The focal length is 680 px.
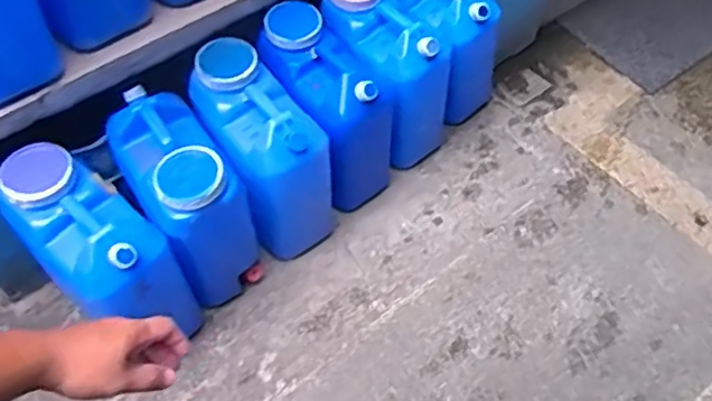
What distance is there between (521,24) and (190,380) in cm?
128.1

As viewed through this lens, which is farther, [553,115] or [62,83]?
[553,115]

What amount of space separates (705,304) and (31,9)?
149.8 centimetres

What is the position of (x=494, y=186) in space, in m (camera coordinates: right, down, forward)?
(0.359, -0.036, 1.730)

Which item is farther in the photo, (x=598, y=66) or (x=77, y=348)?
(x=598, y=66)

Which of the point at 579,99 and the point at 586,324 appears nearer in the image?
the point at 586,324

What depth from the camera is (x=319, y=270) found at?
1608 millimetres

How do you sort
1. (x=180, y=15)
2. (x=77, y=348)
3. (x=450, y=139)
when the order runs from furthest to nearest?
1. (x=450, y=139)
2. (x=180, y=15)
3. (x=77, y=348)

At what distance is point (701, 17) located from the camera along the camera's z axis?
7.076 ft

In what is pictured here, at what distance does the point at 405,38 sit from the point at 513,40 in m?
0.65

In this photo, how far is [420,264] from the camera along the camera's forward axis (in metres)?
1.61

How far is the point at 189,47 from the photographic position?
1.41 meters

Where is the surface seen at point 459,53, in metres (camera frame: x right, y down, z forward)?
(0.242, -0.341, 1.561)

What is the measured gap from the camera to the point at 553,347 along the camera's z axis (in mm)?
1472

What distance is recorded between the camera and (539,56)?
2055mm

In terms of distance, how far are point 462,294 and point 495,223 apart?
217 mm

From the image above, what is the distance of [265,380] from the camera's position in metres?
1.46

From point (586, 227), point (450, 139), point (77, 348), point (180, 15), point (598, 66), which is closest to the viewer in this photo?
point (77, 348)

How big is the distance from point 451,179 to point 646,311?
57.2 centimetres

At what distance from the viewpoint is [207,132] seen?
1429 millimetres

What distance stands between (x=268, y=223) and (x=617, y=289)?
818 millimetres

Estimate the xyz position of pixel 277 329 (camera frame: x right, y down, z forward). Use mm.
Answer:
(-169, 284, 1520)

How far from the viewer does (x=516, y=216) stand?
1.67m
